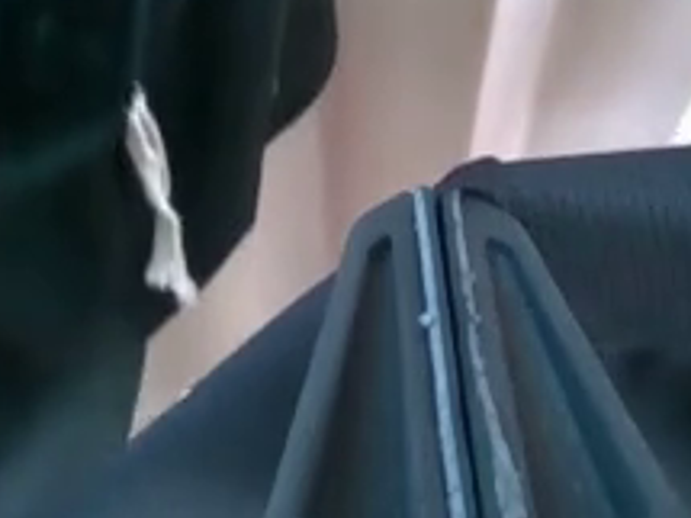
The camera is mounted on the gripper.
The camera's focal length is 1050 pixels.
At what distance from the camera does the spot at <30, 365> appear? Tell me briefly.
Estimated at 35.7cm.
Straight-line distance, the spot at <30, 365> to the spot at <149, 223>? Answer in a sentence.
I'd say 7.3cm.
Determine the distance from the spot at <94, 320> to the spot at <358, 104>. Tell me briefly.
Best guess: 49.8cm.
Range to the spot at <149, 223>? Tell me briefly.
39.8cm or so.
